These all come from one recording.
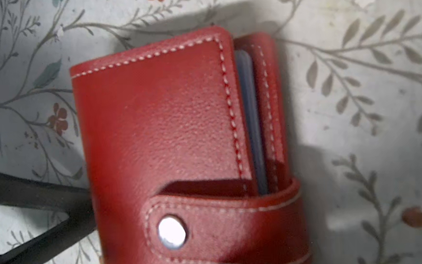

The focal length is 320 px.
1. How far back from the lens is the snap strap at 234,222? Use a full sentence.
Seen from the camera, the snap strap at 234,222 lies at a depth of 0.089m.
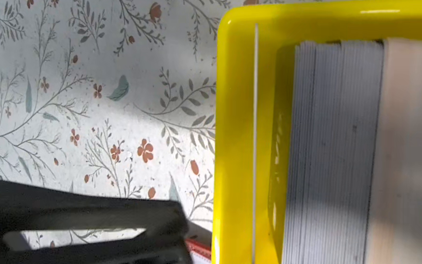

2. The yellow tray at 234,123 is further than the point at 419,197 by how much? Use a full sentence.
The distance from the camera to the yellow tray at 234,123 exceeds that to the point at 419,197 by 0.059m.
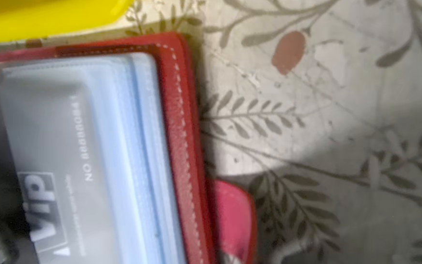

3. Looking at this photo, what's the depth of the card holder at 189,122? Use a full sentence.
The card holder at 189,122 appears at a camera distance of 0.092m.
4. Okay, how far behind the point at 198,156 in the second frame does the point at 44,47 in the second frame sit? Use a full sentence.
Measured from the camera, the point at 44,47 in the second frame sits behind the point at 198,156 in the second frame by 0.104m.
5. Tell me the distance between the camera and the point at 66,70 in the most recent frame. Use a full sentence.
The depth of the point at 66,70 in the most recent frame is 0.103m.
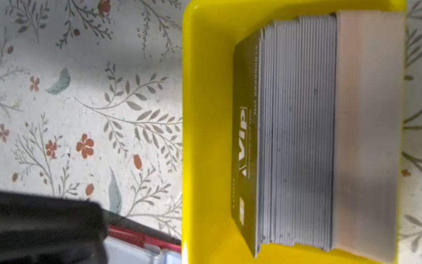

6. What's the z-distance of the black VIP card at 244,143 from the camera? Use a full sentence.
The distance from the camera to the black VIP card at 244,143 is 0.152m.
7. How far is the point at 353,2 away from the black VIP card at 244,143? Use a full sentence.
The Euclidean distance from the point at 353,2 to the black VIP card at 244,143 measures 0.074m.
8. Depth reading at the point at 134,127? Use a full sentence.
Along the camera's viewing axis, the point at 134,127 is 0.226m out.
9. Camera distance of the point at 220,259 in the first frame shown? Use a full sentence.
From where the picture was taken, the point at 220,259 in the first frame shown is about 0.094m away.
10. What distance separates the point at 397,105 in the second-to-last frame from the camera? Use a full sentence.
Along the camera's viewing axis, the point at 397,105 in the second-to-last frame is 0.067m out.
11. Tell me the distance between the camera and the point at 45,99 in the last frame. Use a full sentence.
From the lens, the point at 45,99 in the last frame is about 0.267m away.
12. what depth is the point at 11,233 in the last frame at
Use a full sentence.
Along the camera's viewing axis, the point at 11,233 in the last frame is 0.099m out.
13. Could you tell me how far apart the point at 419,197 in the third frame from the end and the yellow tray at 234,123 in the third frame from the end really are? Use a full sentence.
The estimated distance from the yellow tray at 234,123 in the third frame from the end to the point at 419,197 in the third frame from the end is 0.083m.
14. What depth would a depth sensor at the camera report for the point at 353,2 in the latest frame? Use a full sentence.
The point at 353,2 in the latest frame sits 0.116m from the camera.
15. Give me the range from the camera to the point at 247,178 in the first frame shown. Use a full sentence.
The point at 247,178 in the first frame shown lies at roughly 0.090m from the camera.
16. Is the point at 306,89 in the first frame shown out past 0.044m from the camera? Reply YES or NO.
YES
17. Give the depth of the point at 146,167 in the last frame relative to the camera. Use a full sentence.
The camera sees the point at 146,167 in the last frame at a depth of 0.224m.
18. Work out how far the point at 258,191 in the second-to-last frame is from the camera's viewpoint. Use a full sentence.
The depth at the point at 258,191 in the second-to-last frame is 0.094m.
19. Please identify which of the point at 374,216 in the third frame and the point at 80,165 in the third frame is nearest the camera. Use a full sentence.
Comparing the point at 374,216 in the third frame with the point at 80,165 in the third frame, the nearer to the camera is the point at 374,216 in the third frame.
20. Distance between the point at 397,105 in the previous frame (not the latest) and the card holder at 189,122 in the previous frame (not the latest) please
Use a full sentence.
The point at 397,105 in the previous frame (not the latest) and the card holder at 189,122 in the previous frame (not the latest) are 0.054m apart.
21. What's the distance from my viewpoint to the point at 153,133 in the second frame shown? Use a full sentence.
The point at 153,133 in the second frame shown is at a depth of 0.241m.
